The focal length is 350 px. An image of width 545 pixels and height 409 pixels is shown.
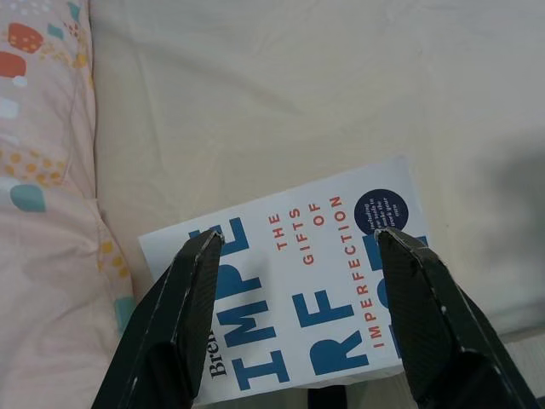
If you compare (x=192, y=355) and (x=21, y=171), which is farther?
(x=21, y=171)

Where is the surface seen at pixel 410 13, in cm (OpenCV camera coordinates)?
(12.8, -18.3, 33.7)

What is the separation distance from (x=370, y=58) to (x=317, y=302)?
0.750 ft

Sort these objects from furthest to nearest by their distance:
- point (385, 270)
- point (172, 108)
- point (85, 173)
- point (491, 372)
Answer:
point (172, 108) > point (85, 173) > point (385, 270) > point (491, 372)

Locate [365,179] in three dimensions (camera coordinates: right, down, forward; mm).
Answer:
(60, -17, 238)

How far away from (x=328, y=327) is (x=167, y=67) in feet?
0.994

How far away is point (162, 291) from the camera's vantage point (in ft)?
0.257

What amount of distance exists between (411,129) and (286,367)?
0.714 ft

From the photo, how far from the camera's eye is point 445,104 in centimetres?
30.3

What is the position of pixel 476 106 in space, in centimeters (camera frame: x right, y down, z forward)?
(16.8, -8.3, 29.8)

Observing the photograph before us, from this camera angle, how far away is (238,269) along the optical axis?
0.261m

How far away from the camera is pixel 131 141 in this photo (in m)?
0.352

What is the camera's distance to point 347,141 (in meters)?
0.307

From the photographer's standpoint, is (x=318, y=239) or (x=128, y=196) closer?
(x=318, y=239)

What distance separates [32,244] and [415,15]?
381 millimetres

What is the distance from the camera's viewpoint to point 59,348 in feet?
0.772

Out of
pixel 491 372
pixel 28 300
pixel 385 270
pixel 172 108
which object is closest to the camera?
pixel 491 372

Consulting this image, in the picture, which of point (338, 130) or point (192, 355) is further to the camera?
point (338, 130)

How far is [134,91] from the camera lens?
37.2 centimetres

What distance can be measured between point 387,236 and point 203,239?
55mm

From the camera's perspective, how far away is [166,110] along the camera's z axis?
1.165 feet

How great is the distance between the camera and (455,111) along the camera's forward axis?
299mm

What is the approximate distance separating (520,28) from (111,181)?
401 mm
